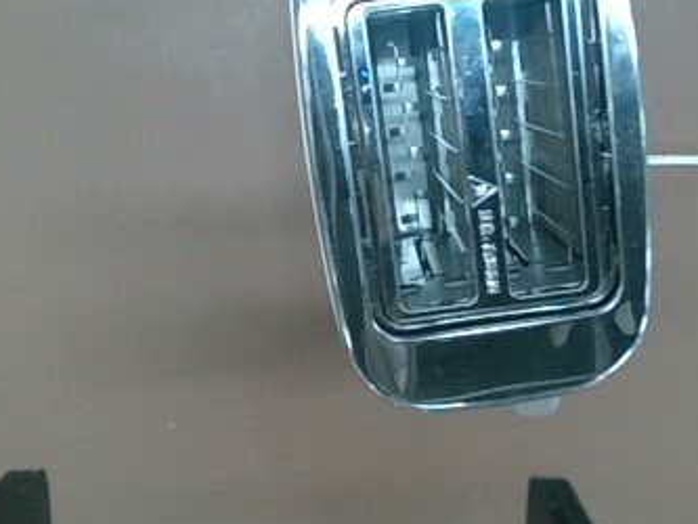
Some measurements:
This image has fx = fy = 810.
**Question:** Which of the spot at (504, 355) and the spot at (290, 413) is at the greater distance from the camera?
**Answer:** spot at (290, 413)

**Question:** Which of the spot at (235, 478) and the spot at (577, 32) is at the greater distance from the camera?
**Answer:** spot at (235, 478)

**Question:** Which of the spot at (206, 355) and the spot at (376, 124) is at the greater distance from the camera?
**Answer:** spot at (206, 355)

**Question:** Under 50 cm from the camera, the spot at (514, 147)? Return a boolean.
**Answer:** True

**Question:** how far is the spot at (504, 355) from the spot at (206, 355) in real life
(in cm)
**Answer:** 26.1

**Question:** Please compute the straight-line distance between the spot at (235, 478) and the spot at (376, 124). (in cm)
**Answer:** 33.9

